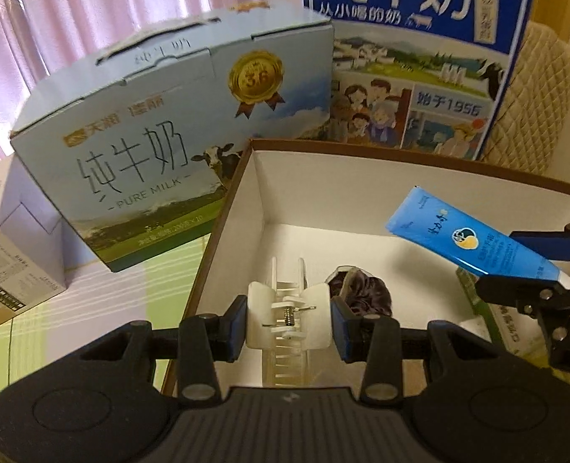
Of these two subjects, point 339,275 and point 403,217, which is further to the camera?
point 339,275

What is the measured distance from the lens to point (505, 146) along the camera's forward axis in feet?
1.485

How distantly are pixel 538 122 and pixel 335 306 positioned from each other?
668 mm

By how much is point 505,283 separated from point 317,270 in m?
0.195

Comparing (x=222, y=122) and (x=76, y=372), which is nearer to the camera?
(x=76, y=372)

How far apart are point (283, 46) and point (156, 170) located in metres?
0.146

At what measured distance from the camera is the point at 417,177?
0.821 ft

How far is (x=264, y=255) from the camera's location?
321mm

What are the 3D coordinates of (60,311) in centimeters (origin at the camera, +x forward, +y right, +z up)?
(29.1, -26.4, -9.5)

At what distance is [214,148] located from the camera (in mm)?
260

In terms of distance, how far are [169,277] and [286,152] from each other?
7.02 inches

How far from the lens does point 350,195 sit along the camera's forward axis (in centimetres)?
28.6

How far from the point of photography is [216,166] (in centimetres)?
27.7

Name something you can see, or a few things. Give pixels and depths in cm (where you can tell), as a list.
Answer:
- small white box (11,270)
- dark purple scrunchie (363,291): 25.0 cm
- dark blue milk box (417,57): 25.9 cm
- green packet (501,316): 22.8 cm
- light blue milk carton box (166,136): 23.0 cm
- tube (446,233): 18.0 cm

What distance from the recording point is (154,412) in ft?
0.168

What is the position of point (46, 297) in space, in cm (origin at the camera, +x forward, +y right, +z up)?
(29.4, -29.1, -8.1)

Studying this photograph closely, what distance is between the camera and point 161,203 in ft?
0.917

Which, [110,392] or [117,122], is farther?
[117,122]
